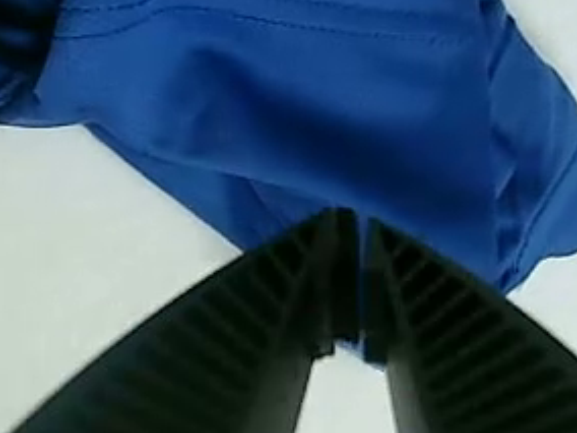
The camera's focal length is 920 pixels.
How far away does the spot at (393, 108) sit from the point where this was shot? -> Approx. 10.1 inches
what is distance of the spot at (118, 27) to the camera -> Approx. 9.3 inches
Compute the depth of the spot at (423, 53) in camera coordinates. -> Approx. 10.0 inches
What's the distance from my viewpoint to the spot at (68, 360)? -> Approx. 10.4 inches
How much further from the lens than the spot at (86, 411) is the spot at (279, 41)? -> Approx. 5.9 inches
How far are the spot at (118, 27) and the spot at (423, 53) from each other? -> Approx. 3.3 inches
